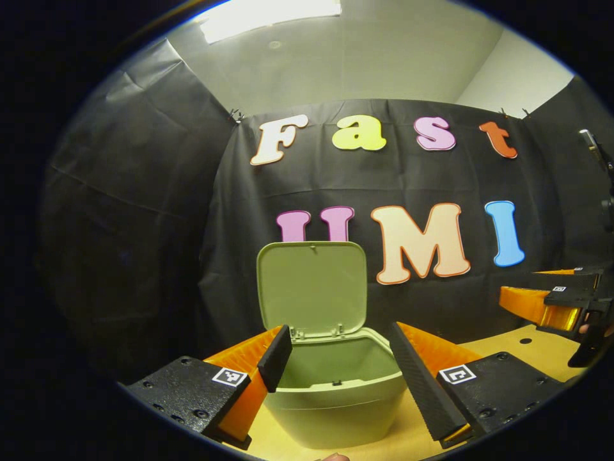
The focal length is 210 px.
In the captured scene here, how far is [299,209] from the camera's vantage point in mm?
778

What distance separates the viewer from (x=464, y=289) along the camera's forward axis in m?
0.531

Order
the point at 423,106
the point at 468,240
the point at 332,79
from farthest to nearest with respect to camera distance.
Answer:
the point at 332,79, the point at 423,106, the point at 468,240

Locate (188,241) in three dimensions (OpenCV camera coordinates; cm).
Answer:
(-48.3, 4.5, 73.2)

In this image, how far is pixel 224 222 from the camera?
2.797 ft

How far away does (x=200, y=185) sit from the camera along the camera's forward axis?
0.780 metres

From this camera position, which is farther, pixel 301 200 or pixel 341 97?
pixel 341 97

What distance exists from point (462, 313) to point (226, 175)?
1193 mm

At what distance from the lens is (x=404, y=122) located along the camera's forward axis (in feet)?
2.344

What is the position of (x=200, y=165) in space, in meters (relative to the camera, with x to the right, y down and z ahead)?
(-0.471, -0.313, 0.760)

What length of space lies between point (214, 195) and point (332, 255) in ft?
2.420

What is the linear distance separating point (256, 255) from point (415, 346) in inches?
30.36

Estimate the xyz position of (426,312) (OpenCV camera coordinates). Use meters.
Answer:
(0.405, 0.326, 0.567)

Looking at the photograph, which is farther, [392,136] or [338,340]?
[392,136]

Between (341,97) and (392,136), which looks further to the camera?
(341,97)

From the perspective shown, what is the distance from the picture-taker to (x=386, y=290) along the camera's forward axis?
62.8 centimetres

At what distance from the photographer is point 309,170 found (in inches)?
31.20

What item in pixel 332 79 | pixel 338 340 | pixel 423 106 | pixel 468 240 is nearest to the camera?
pixel 338 340

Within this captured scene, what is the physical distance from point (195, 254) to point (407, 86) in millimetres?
2300

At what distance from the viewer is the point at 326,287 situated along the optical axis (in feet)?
1.105

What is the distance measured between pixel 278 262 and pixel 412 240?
500 mm

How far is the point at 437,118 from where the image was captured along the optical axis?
2.172 feet

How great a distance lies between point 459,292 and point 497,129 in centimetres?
92.7
